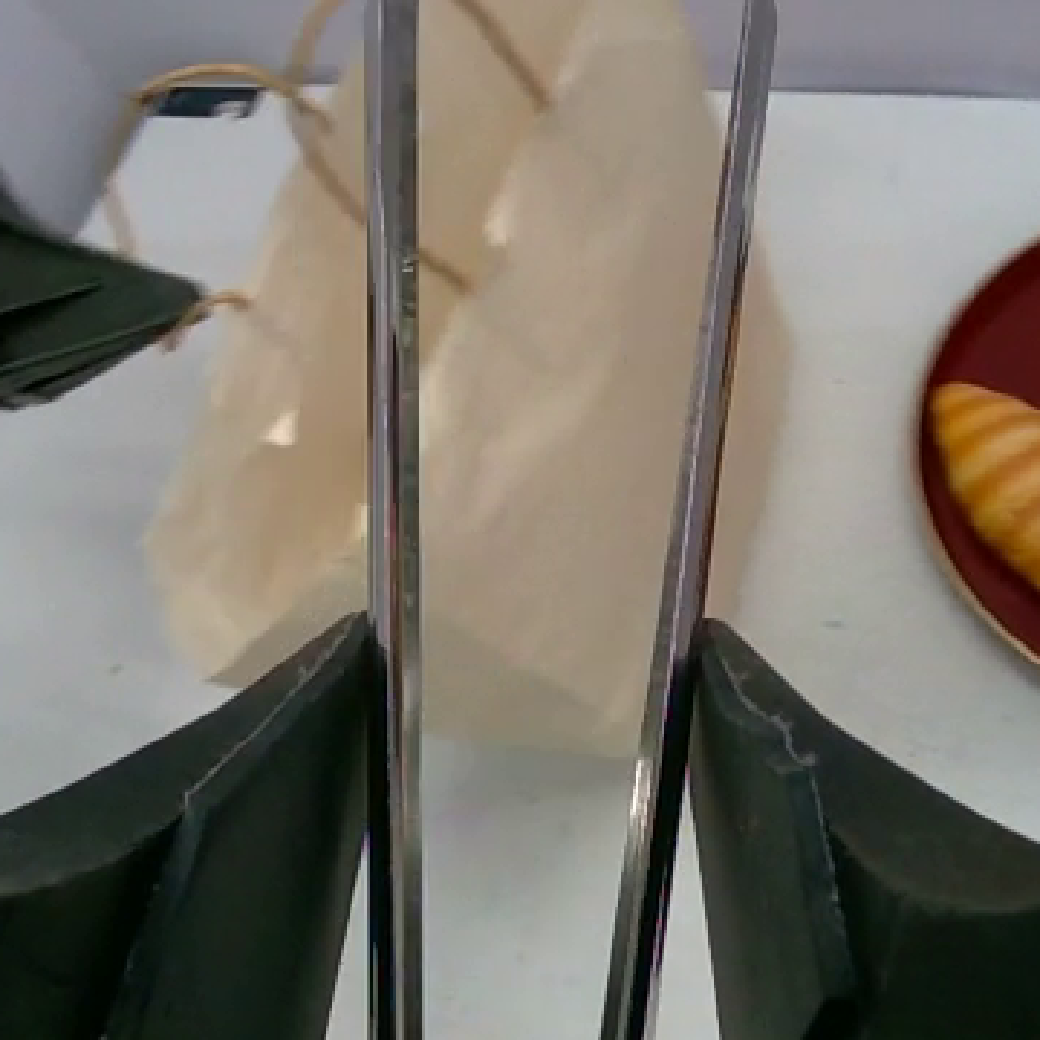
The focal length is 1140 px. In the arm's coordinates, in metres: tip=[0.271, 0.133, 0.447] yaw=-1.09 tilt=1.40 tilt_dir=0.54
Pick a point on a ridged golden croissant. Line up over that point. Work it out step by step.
Ridged golden croissant: at (1027, 475)
Spot straight below the gripper: (870, 998)
Gap right in the picture ≈ 0.103 m
Gap up in the picture ≈ 0.224 m
Picture right, in the arm's axes = (cos(yaw), sin(yaw)) = (cos(-1.09), sin(-1.09)) = (0.462, -0.887)
Picture up, in the arm's axes = (-sin(yaw), cos(yaw)) = (0.887, 0.462)
Move = gap right × picture right + gap up × picture up = 0.103 × (0.462, -0.887) + 0.224 × (0.887, 0.462) = (0.246, 0.012) m
Goal = tip + move = (0.271, 0.133) + (0.246, 0.012) = (0.517, 0.145) m
Distance to move = √(0.246² + 0.012²) = 0.246 m
Lined up before moving (within 0.02 m)? 0.246 ≥ 0.02, so no
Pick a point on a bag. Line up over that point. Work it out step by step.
Bag: at (570, 134)
Spot straight below the gripper: (870, 998)
Gap right in the picture ≈ -0.045 m
Gap up in the picture ≈ 0.245 m
Picture right, in the arm's axes = (cos(yaw), sin(yaw)) = (cos(-1.09), sin(-1.09)) = (0.462, -0.887)
Picture up, in the arm's axes = (-sin(yaw), cos(yaw)) = (0.887, 0.462)
Move = gap right × picture right + gap up × picture up = -0.045 × (0.462, -0.887) + 0.245 × (0.887, 0.462) = (0.197, 0.153) m
Goal = tip + move = (0.271, 0.133) + (0.197, 0.153) = (0.468, 0.286) m
Distance to move = √(0.197² + 0.153²) = 0.249 m
Lined up before moving (within 0.02 m)? 0.249 ≥ 0.02, so no
